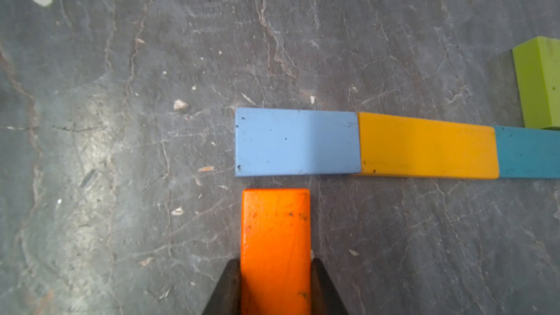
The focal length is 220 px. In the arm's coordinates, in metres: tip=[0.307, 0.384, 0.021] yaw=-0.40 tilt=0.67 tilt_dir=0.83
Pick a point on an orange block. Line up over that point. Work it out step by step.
Orange block: pixel (275, 228)
Where the gripper would land: (277, 277)
Offset right in the picture ≈ -0.005 m
Offset up in the picture ≈ 0.022 m
Picture right, in the arm's axes = (cos(yaw), sin(yaw)) = (cos(-0.40), sin(-0.40)) = (0.921, -0.389)
Picture up, in the arm's axes = (-sin(yaw), cos(yaw)) = (0.389, 0.921)
Move = offset right * picture right + offset up * picture up = -0.005 * (0.921, -0.389) + 0.022 * (0.389, 0.921) = (0.004, 0.022) m
Goal = tip + move = (0.307, 0.384) + (0.004, 0.022) = (0.311, 0.406) m
Length of the move = sqrt(0.004^2 + 0.022^2) = 0.022 m
Already lined up (within 0.02 m)? 0.022 >= 0.02, so no
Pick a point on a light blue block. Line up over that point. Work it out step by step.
Light blue block: pixel (296, 142)
Where the gripper would land: (277, 277)
Offset right in the picture ≈ 0.007 m
Offset up in the picture ≈ 0.056 m
Picture right, in the arm's axes = (cos(yaw), sin(yaw)) = (cos(-0.40), sin(-0.40)) = (0.921, -0.389)
Picture up, in the arm's axes = (-sin(yaw), cos(yaw)) = (0.389, 0.921)
Move = offset right * picture right + offset up * picture up = 0.007 * (0.921, -0.389) + 0.056 * (0.389, 0.921) = (0.028, 0.049) m
Goal = tip + move = (0.307, 0.384) + (0.028, 0.049) = (0.335, 0.433) m
Length of the move = sqrt(0.028^2 + 0.049^2) = 0.056 m
Already lined up (within 0.02 m)? 0.056 >= 0.02, so no
